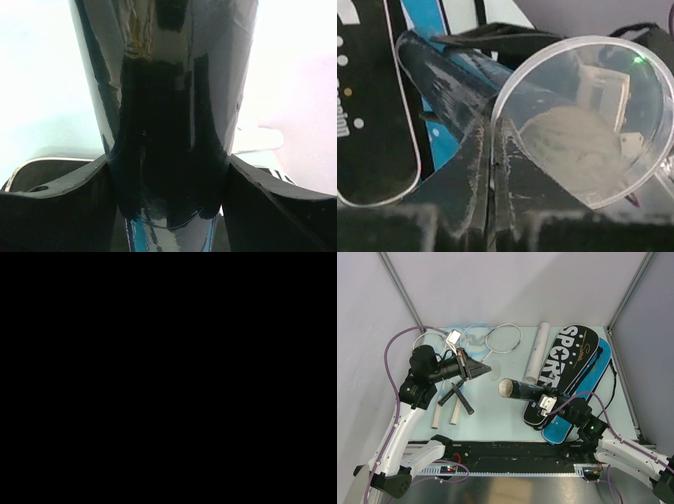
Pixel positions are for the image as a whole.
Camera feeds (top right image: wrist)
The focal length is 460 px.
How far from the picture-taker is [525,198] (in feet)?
0.271

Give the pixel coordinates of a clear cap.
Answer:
(588, 119)

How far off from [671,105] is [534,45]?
0.776 feet

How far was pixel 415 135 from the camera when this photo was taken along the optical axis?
0.549 metres

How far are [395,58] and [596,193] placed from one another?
1.480ft

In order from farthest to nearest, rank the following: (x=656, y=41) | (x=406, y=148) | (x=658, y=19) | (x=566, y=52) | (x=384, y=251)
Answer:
(x=658, y=19) → (x=406, y=148) → (x=656, y=41) → (x=566, y=52) → (x=384, y=251)

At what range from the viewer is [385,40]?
0.569 metres

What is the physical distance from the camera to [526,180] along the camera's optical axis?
0.302 feet

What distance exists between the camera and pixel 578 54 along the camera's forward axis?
0.493 feet

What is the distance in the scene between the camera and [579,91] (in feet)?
0.546

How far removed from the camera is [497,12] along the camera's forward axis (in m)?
0.805

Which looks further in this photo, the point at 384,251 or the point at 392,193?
the point at 392,193

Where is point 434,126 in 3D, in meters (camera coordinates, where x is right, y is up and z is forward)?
(-0.094, 0.000, 0.602)

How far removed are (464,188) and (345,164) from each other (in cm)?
44.0

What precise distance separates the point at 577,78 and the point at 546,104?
0.015 m

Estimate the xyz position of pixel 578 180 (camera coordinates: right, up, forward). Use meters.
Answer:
(0.026, -0.019, 0.166)

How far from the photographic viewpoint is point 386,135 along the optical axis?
0.526 m

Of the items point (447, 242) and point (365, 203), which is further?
point (365, 203)
